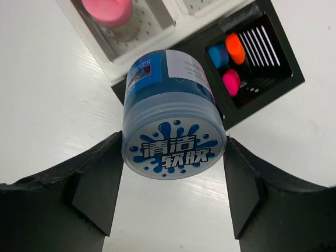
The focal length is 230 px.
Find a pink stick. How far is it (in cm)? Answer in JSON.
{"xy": [231, 82], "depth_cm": 25.6}
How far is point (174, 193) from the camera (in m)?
0.407
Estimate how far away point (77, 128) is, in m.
0.358
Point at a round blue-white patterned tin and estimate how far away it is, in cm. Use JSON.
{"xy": [172, 117], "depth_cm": 11.6}
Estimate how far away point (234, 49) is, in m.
0.253
